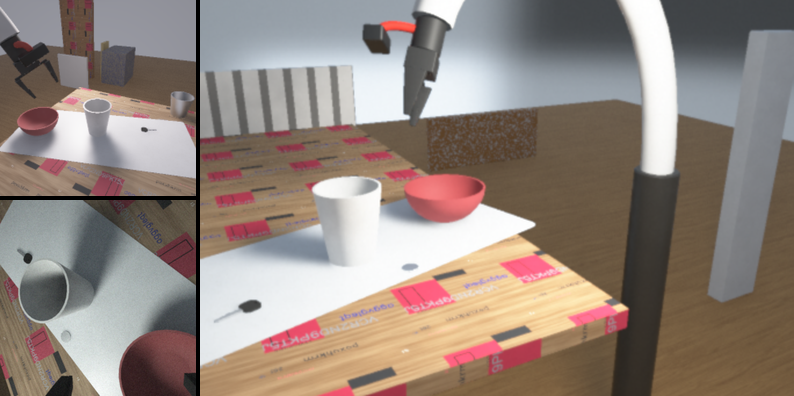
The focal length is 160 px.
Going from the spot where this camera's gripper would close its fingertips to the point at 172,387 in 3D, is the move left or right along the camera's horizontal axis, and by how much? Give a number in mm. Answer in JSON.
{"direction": "right", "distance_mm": 90}

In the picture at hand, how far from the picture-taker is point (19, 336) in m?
0.367

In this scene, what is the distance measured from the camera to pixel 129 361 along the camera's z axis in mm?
234

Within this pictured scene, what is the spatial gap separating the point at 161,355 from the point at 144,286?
0.108 m

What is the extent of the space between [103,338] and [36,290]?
0.142 meters

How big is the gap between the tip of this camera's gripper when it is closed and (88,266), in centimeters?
23.2

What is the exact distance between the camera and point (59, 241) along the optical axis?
328 millimetres

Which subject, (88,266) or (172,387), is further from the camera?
(88,266)

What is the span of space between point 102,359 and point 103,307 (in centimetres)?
9.3

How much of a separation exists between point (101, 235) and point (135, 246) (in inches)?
2.66

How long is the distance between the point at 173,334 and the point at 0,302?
15.67 inches

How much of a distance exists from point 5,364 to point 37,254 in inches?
10.97

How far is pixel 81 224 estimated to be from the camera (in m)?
0.308

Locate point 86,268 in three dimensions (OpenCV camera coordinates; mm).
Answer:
(-23, -56, 301)

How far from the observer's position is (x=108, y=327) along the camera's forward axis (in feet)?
0.916

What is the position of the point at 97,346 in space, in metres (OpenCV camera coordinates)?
(0.000, 0.088, 0.286)

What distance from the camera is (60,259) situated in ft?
1.067

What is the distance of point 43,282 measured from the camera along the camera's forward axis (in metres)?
0.259

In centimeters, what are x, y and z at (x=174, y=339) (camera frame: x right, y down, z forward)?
(10.7, 5.8, 22.4)

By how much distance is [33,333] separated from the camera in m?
0.350

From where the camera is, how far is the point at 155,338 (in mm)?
230
